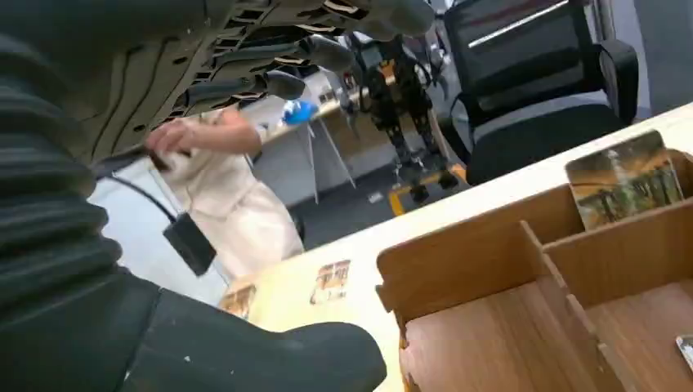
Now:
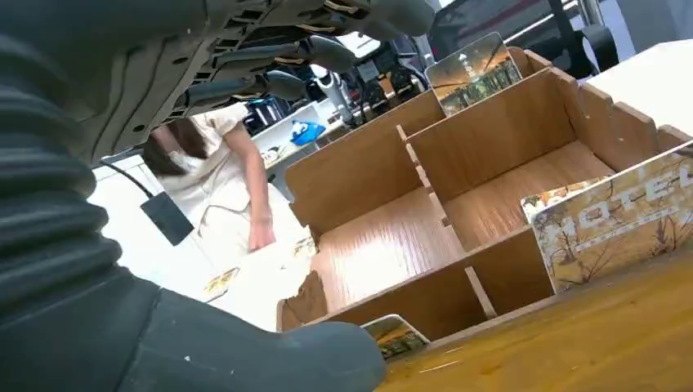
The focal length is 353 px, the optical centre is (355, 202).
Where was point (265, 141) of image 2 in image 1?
[253, 116]
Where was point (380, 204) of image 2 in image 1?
[480, 295]
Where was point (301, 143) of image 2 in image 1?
[293, 123]
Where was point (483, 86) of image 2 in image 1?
[631, 190]
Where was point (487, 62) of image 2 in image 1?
[641, 164]
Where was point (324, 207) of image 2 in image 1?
[417, 296]
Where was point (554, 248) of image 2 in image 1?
out of view
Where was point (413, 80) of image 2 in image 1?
[416, 69]
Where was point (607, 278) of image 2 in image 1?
out of view
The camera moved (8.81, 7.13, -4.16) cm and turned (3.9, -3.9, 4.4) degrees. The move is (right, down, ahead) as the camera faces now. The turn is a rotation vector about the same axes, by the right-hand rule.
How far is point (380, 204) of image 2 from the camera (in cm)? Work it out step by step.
Match in image 1: (480, 295)
Lens distortion: small
Corrected for the turn = (480, 295) rotated by (-3.9, 3.9, -4.4) degrees = (519, 313)
Parallax in x = 519 - 380 = 139 px
Pixels from centre = 519 - 355 = 164 px
Depth = (focal length * move right - pixels from centre * move ahead) / parallax = (353 * 8.81 - 164 * (-4.16)) / 139 = (3109.93 - (-682.24)) / 139 = 3792.17 / 139 = 27.3 cm
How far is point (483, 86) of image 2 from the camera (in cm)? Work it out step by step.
Match in image 1: (631, 190)
Lens distortion: small
Corrected for the turn = (631, 190) rotated by (-3.9, 3.9, -4.4) degrees = (670, 191)
Parallax in x = 670 - 483 = 187 px
Pixels from centre = 670 - 355 = 315 px
Depth = (focal length * move right - pixels from centre * move ahead) / parallax = (353 * 8.81 - 315 * (-4.16)) / 187 = (3109.93 - (-1310.4)) / 187 = 4420.33 / 187 = 23.6 cm
